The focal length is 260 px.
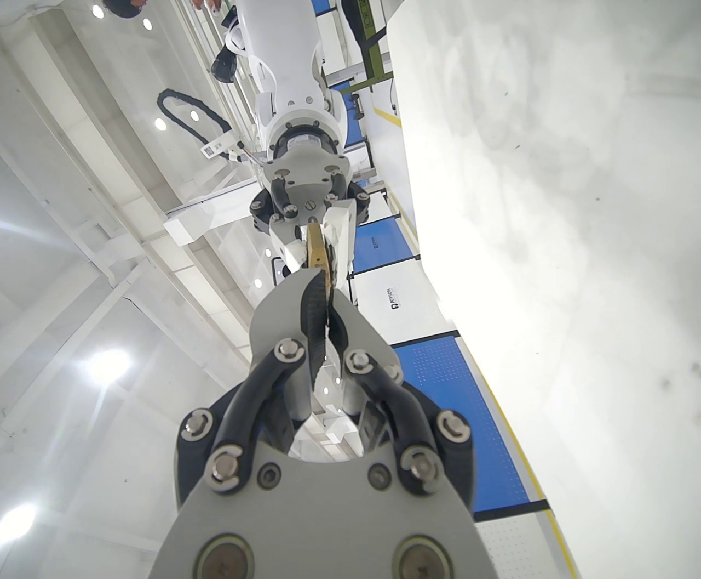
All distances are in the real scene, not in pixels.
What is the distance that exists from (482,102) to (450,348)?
2.588m

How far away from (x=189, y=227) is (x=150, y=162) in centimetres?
135.6

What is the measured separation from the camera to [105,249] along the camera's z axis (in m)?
2.907

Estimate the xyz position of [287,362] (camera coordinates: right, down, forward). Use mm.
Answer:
(-14, 23, 84)

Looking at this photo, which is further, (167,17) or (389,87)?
(167,17)

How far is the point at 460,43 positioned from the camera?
260mm

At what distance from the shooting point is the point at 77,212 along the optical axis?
106.53 inches

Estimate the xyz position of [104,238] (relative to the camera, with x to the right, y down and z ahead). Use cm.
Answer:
(-265.5, -62.7, 293.2)

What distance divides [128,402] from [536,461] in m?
3.555

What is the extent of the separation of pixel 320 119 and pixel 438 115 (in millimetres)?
237

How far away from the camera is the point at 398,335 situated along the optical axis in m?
2.835

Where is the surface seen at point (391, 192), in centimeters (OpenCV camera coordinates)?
(111.6, -185.1, 480.3)

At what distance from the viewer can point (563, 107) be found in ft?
0.535

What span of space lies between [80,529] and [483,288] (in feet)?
12.018

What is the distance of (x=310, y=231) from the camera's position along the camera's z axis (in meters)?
0.149

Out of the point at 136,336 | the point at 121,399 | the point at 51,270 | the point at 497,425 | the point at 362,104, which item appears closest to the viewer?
the point at 497,425

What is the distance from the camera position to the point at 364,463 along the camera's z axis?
0.205 ft

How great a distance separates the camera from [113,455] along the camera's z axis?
245.4cm

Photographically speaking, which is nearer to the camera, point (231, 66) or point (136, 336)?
point (231, 66)

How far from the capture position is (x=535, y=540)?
139.3 centimetres

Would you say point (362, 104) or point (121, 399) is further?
point (362, 104)

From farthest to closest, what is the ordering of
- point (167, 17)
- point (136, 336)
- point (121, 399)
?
point (167, 17) > point (136, 336) > point (121, 399)

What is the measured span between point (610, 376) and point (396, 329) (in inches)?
110.32
